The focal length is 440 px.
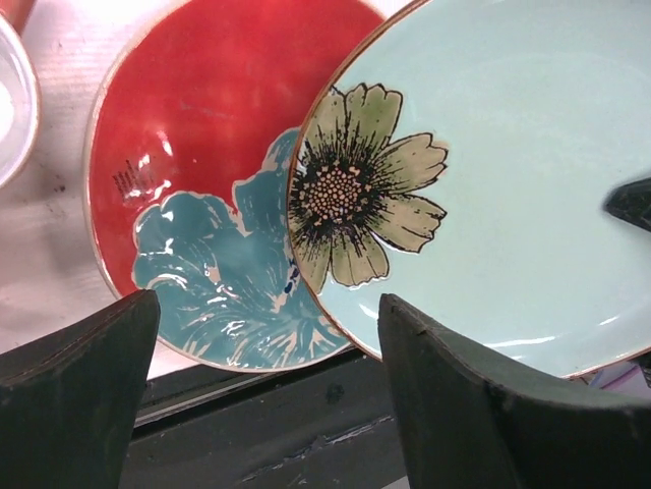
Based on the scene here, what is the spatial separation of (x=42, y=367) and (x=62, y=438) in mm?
17

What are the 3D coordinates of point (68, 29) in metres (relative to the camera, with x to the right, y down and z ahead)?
(-0.119, -0.100, 0.193)

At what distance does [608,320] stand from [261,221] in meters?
0.183

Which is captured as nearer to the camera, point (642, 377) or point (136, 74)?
point (136, 74)

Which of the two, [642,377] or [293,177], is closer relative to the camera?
[293,177]

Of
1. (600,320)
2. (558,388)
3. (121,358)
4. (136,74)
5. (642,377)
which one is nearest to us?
(558,388)

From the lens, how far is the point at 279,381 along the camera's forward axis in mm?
305

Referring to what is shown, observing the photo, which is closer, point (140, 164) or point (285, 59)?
point (140, 164)

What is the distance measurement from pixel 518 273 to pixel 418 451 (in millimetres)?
141

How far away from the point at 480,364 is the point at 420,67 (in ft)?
0.421

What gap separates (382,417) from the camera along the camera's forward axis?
359mm

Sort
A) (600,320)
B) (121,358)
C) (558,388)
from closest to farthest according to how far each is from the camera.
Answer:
(558,388) < (121,358) < (600,320)

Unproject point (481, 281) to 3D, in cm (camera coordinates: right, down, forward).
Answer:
(7.7, 1.9, 22.8)

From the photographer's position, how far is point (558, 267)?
0.220 m

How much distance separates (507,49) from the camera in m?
0.174

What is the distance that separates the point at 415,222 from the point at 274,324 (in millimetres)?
108

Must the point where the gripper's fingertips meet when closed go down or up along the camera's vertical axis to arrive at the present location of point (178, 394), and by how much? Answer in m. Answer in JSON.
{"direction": "down", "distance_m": 0.076}

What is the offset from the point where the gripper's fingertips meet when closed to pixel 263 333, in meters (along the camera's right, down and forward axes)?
(-0.018, 0.035, 0.116)

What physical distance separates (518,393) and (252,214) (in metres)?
0.200

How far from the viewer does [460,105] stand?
0.617 ft

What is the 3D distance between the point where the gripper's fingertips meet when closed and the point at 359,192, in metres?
0.080

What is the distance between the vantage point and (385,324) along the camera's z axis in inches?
5.64

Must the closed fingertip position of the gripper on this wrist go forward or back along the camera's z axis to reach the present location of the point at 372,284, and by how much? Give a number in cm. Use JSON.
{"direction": "forward", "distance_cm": 8.0}

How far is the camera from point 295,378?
31.3 cm

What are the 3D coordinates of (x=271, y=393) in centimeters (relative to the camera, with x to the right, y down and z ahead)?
(-3.8, 10.3, 30.1)

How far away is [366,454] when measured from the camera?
359 millimetres

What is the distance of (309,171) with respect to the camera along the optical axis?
7.64 inches
